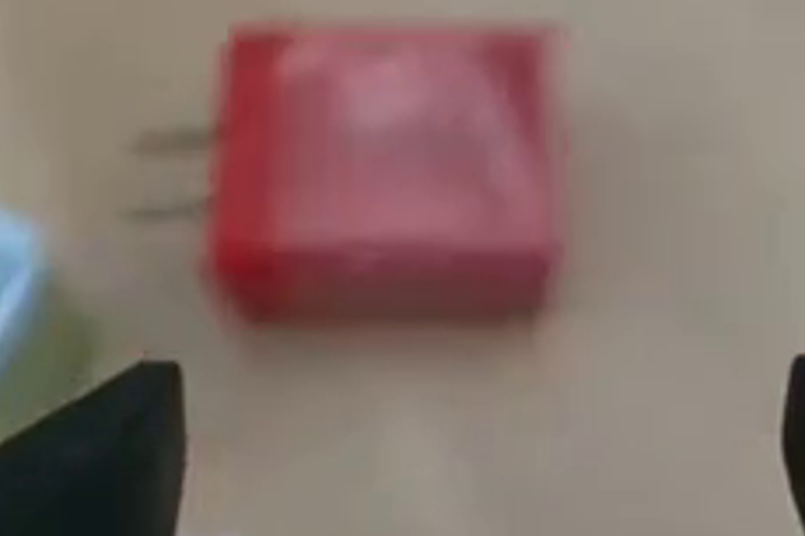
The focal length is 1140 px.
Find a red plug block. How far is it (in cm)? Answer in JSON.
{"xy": [390, 173], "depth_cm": 18.1}
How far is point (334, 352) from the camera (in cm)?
19.5
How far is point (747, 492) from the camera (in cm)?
18.2
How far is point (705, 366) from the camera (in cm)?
19.2
